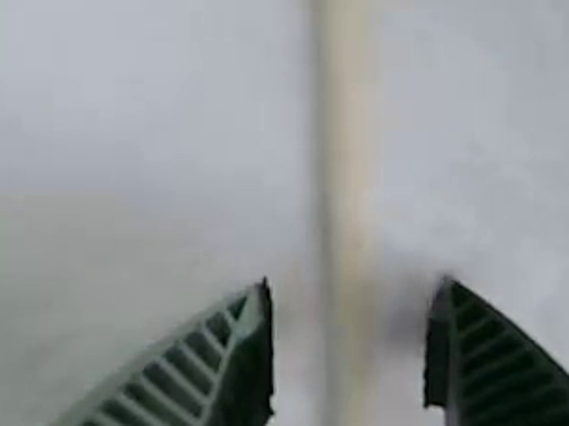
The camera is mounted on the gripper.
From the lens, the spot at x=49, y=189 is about 13.5 cm away.
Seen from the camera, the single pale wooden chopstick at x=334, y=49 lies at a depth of 11.9 cm.
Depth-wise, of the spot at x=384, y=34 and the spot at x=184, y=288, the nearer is the spot at x=384, y=34.
